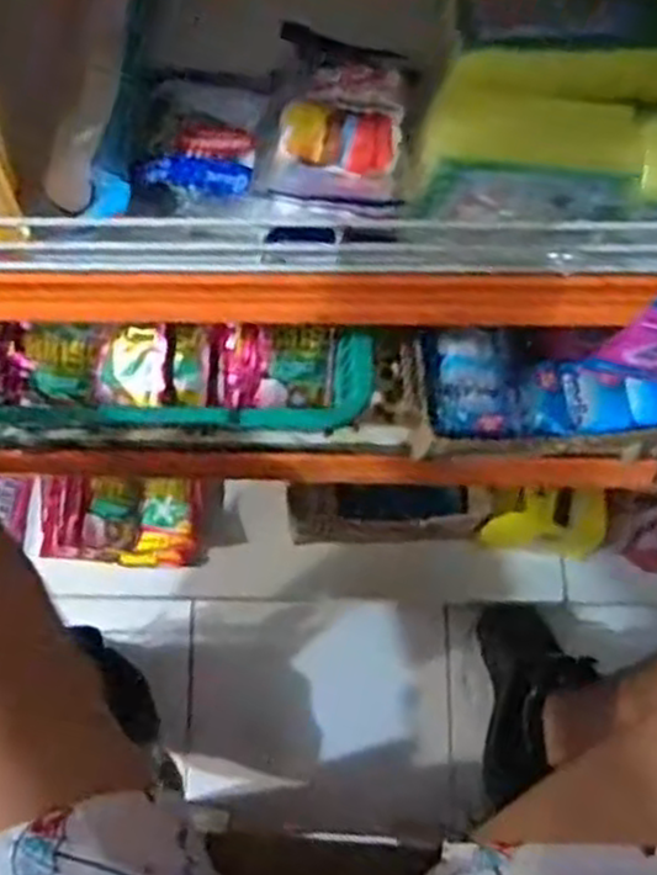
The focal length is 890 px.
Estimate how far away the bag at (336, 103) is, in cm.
47.2
